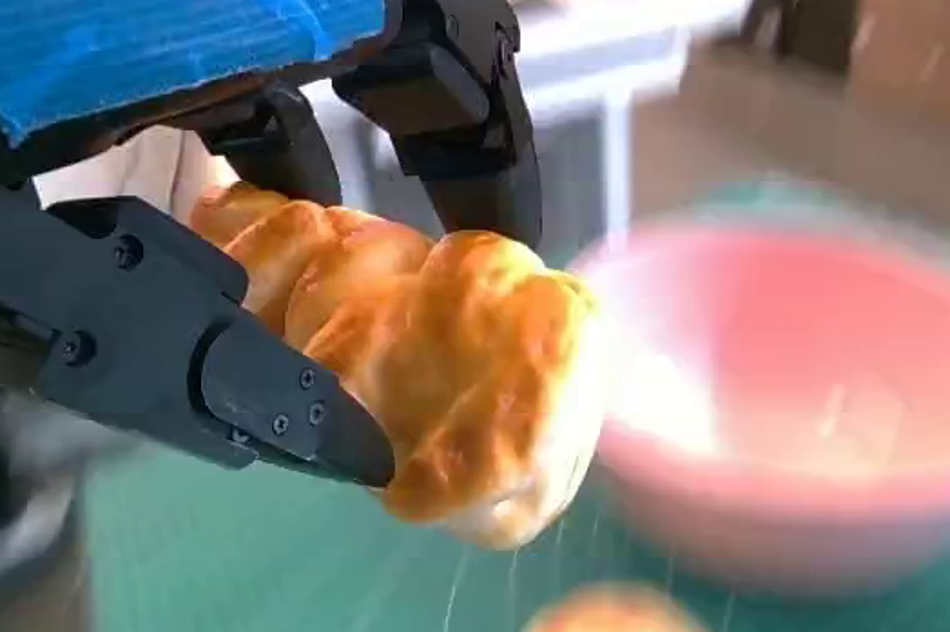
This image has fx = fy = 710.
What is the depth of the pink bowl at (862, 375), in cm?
34.2
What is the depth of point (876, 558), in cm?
27.5
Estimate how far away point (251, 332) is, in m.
0.094
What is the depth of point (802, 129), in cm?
223.8
